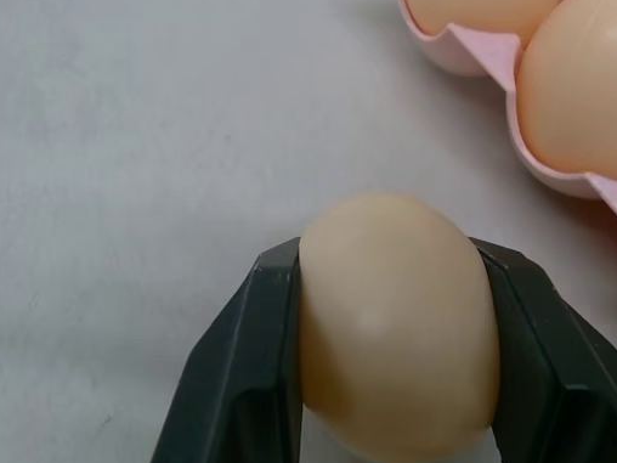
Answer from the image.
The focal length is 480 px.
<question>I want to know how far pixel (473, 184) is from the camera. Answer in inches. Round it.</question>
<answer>approx. 5in</answer>
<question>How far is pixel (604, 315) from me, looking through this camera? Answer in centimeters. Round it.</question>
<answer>approx. 11cm</answer>
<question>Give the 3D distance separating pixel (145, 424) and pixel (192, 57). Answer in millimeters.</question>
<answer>approx. 103mm</answer>
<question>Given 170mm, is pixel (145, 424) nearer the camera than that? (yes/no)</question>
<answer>yes</answer>
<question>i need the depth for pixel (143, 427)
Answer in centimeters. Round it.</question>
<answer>approx. 10cm</answer>
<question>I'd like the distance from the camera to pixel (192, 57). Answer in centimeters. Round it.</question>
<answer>approx. 15cm</answer>
